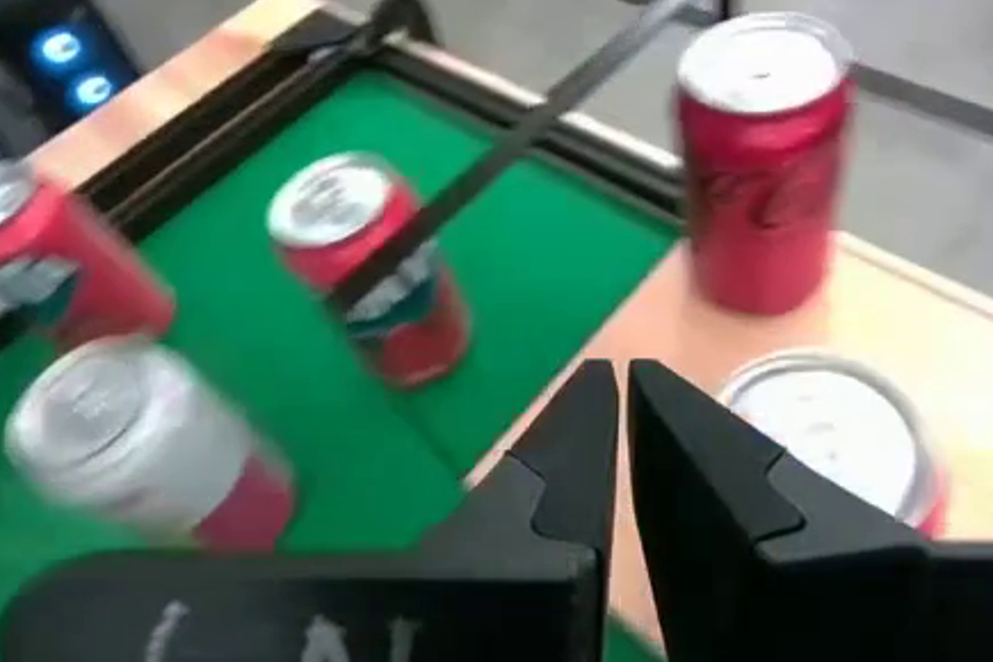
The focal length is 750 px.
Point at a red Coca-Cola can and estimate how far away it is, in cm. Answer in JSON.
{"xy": [765, 85], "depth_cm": 25.5}
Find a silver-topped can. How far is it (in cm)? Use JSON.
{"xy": [138, 448], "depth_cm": 27.8}
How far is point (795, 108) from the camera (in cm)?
24.8
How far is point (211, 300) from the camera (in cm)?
47.0
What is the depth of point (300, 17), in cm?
64.6
